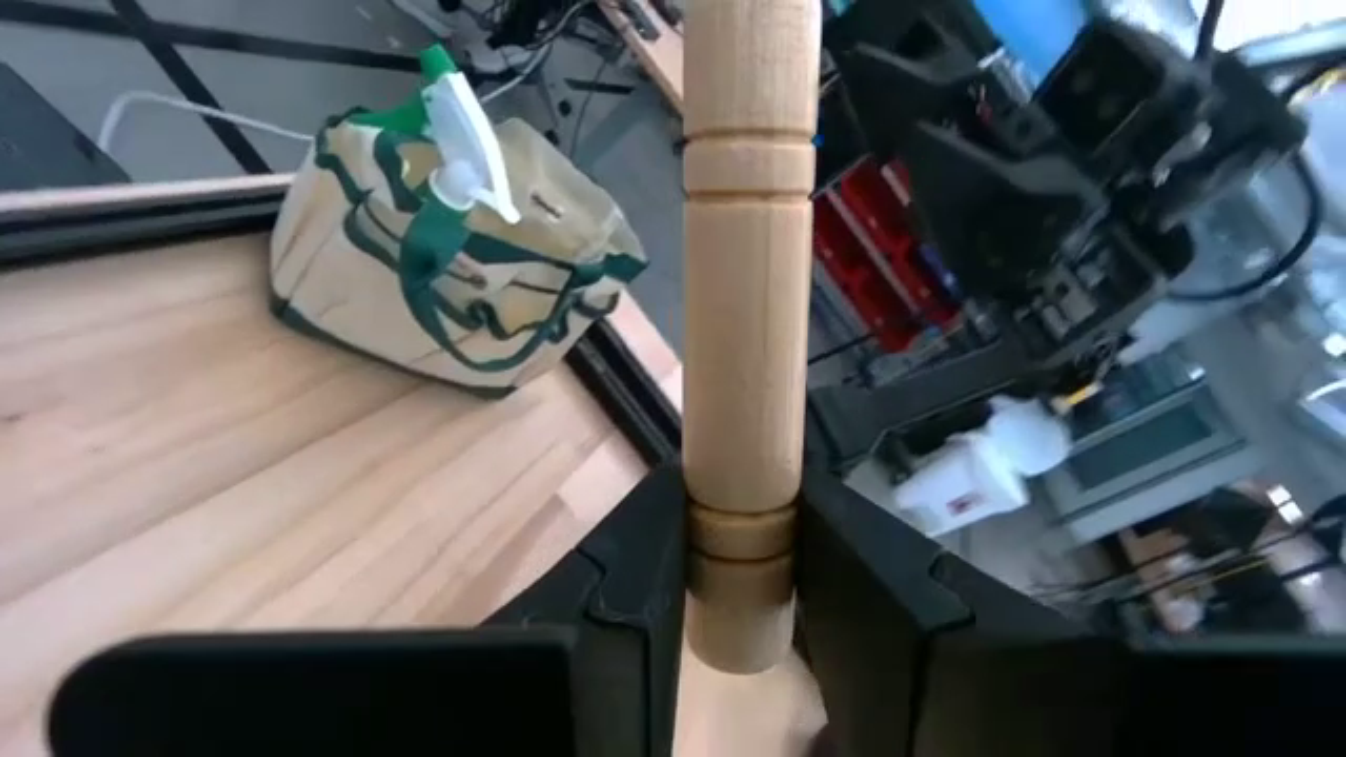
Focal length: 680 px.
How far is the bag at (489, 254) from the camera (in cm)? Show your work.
Real size ≈ 20.3 cm
Edge pixels: (292, 184), (617, 300)
Size in pixels = √((617 − 292)² + (300 − 184)²) = 345 px
Depth = focal length × real size ÷ size in pixels = 680 × 20.3 ÷ 345 = 40.0 cm
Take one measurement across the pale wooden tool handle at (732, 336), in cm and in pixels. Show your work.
Real size ≈ 1.6 cm
Edge pixels: (686, 336), (806, 336)
Size in pixels = 806 − 686 = 120 px
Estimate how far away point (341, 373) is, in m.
0.412
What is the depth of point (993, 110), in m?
0.305
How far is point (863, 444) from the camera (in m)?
0.560
